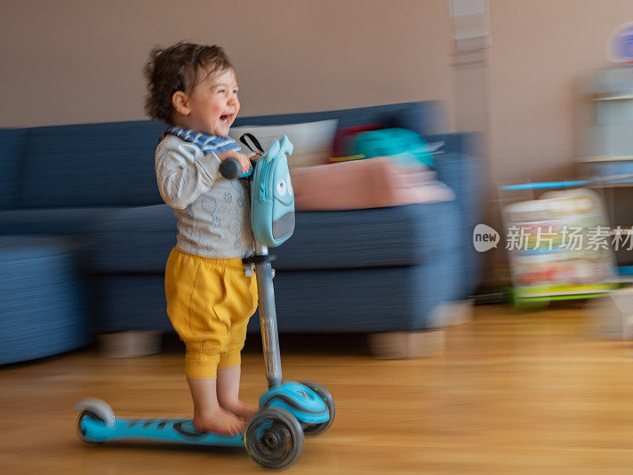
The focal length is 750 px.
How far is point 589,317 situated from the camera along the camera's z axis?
2.53 m

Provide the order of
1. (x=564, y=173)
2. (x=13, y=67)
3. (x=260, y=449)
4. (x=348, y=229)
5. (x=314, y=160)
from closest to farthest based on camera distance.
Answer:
1. (x=260, y=449)
2. (x=348, y=229)
3. (x=314, y=160)
4. (x=564, y=173)
5. (x=13, y=67)

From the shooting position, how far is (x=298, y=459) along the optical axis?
1.31 metres

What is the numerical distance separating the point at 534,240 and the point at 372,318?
922 mm

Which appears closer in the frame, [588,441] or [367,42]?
[588,441]

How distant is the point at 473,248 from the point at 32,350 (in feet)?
5.45

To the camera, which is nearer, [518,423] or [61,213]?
[518,423]

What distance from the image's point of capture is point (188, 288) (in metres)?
1.35

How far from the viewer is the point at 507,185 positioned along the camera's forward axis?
325 centimetres

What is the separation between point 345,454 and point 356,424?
17 centimetres

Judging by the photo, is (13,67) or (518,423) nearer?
(518,423)

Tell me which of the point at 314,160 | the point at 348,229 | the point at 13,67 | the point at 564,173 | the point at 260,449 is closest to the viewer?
the point at 260,449

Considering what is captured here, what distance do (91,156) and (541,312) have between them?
1.89 metres

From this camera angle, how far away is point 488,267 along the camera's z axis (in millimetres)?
3138

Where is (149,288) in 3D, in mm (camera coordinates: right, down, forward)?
(-493, 151, 2206)

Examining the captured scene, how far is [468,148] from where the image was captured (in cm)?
274

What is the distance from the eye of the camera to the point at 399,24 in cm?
328

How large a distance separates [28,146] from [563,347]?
2.35m

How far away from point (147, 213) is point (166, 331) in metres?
0.35

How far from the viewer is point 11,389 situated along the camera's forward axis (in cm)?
195

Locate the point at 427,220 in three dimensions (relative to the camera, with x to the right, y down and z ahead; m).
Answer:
(0.30, -0.05, 2.04)

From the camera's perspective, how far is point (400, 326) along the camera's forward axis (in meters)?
2.04

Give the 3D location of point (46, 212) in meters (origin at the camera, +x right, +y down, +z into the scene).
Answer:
(-1.01, -0.09, 2.78)
